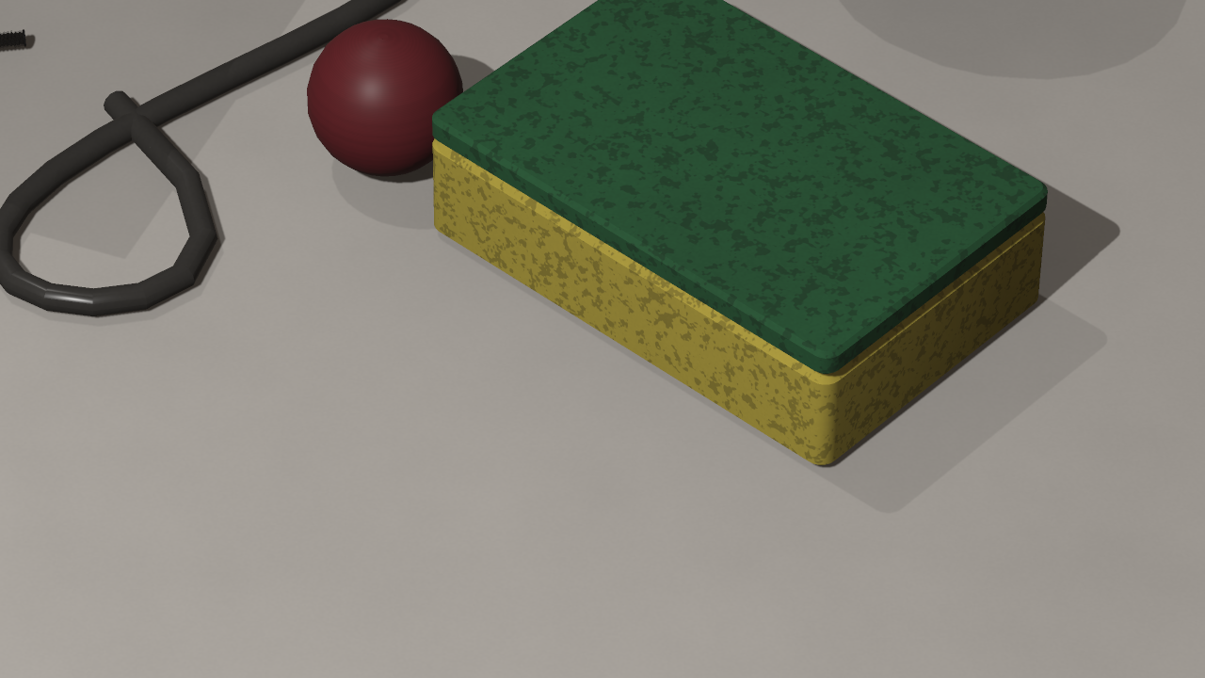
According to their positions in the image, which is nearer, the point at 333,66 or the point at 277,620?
the point at 277,620

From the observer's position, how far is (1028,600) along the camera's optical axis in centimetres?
100.2

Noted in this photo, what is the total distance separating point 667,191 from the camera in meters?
1.042

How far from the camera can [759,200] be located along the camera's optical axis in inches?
40.94

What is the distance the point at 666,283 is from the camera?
1.032m

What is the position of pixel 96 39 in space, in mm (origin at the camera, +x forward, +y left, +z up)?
(1126, 110, 65)

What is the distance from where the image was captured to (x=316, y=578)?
1005 millimetres

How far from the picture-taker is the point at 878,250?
1.029m

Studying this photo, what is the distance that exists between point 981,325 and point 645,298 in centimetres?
6.9

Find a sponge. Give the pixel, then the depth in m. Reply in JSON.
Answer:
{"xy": [740, 214], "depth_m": 1.037}

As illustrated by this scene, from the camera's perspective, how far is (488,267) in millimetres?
1072

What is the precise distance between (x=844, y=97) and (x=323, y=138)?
0.360 feet

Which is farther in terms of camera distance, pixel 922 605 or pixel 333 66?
pixel 333 66

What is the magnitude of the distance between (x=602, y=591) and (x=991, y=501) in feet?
0.266

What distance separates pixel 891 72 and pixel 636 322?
0.108 m

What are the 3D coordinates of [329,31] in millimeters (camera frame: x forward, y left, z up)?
(1122, 59, 67)

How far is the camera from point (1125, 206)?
3.569 feet
